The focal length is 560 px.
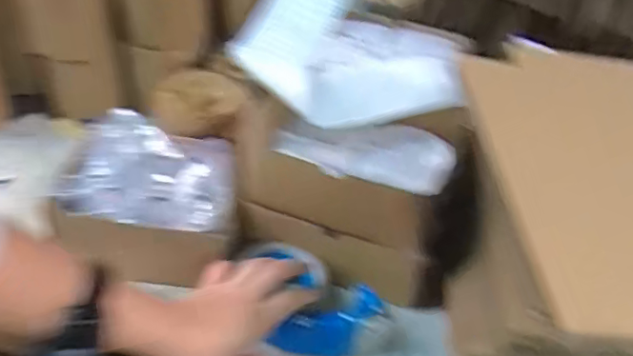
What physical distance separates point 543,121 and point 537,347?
0.193 metres

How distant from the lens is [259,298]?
49.9 centimetres

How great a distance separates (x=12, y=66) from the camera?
77.5cm

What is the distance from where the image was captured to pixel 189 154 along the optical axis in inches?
24.34

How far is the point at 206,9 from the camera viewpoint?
2.385 ft

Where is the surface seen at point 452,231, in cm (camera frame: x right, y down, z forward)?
(14.3, 5.7, 59.3)

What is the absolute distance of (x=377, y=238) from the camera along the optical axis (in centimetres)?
55.7

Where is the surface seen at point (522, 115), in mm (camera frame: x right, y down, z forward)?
(181, -55, 494)

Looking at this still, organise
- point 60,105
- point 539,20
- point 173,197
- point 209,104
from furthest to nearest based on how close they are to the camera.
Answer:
point 60,105, point 209,104, point 539,20, point 173,197

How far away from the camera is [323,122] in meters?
0.582

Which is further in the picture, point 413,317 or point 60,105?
point 60,105

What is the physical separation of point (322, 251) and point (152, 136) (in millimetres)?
225

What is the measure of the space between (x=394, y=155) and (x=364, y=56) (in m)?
0.127

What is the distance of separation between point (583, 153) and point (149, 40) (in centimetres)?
54.5

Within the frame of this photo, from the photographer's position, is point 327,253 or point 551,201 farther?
point 327,253

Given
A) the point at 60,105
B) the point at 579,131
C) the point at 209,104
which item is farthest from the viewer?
the point at 60,105

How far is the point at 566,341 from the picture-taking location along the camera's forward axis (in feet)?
1.454

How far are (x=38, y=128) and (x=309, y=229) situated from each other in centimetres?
45.6

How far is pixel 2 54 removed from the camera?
76.8cm

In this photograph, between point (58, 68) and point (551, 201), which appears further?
point (58, 68)

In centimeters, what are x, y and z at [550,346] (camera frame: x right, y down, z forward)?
(18.7, 13.5, 45.0)

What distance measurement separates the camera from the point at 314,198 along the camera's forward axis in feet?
1.858

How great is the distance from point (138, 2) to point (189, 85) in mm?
118
